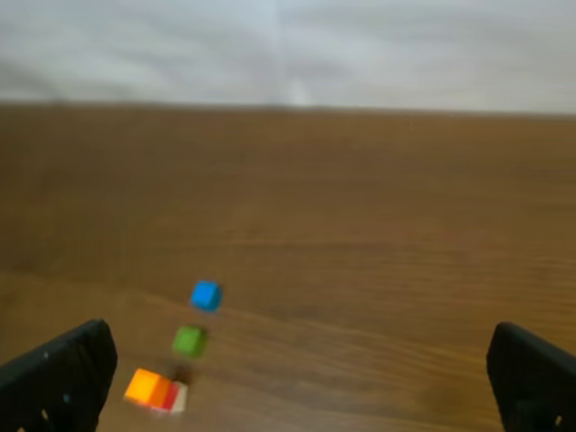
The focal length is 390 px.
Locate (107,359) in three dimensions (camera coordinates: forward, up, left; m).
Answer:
(0.097, -0.035, 0.044)

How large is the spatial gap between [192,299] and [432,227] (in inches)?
12.73

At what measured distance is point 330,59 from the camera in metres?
0.61

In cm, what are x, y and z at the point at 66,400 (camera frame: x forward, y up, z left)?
(8.3, -3.9, 4.6)

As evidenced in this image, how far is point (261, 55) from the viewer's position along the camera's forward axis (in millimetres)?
641

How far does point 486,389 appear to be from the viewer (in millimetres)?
393

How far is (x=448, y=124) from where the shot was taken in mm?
623

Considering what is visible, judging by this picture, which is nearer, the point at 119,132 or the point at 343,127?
the point at 343,127

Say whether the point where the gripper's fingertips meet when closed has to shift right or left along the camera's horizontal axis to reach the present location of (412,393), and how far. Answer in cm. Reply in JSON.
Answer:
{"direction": "right", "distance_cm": 12.7}

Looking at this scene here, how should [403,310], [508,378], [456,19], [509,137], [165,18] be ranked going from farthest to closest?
[165,18], [509,137], [456,19], [403,310], [508,378]

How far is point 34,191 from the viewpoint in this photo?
701 millimetres

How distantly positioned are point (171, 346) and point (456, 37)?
55.6cm

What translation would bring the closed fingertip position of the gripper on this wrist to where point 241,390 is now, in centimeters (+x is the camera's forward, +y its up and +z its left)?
(33.4, -16.2, 5.4)

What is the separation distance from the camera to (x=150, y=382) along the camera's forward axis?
1.254 ft

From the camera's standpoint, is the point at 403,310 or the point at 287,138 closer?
the point at 403,310

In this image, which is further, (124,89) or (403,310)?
(124,89)

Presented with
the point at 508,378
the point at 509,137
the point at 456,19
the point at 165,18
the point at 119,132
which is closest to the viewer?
the point at 508,378

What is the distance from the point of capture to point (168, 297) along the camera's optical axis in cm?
52.5

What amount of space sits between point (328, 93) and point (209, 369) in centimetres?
46.9

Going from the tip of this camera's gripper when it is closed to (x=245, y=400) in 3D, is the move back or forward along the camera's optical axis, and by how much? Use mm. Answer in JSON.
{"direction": "forward", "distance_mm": 327}

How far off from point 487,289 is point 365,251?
0.15 m

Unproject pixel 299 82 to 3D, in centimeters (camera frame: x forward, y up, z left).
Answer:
(66.7, 22.7, -2.0)

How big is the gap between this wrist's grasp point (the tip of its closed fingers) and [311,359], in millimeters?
368

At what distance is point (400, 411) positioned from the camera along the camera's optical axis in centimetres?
39.5

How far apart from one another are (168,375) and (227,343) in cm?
7.5

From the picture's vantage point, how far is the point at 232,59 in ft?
2.17

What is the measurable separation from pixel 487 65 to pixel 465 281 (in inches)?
12.55
